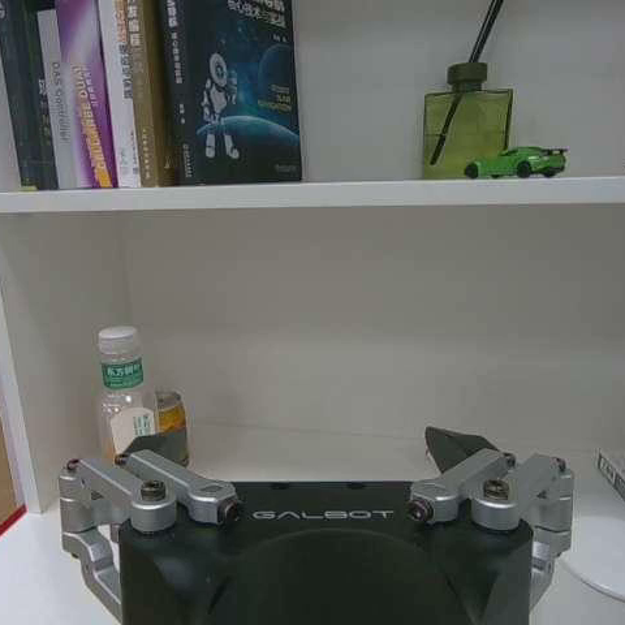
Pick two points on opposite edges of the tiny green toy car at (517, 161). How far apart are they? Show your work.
True size ~ 7.8 cm
Opposite edges: (466, 164), (566, 160)
Apparent size = sqrt((566 - 466)**2 + (164 - 160)**2) = 100 px
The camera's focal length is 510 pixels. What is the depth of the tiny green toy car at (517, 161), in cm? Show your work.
Depth = focal length * true size / apparent size = 510 * 7.8 / 100 = 39.8 cm
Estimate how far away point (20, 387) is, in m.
0.521
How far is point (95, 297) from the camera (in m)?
0.652
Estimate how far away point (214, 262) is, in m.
0.692
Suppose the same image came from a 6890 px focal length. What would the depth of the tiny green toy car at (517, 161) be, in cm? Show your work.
Depth = focal length * true size / apparent size = 6890 * 7.8 / 100 = 537.4 cm
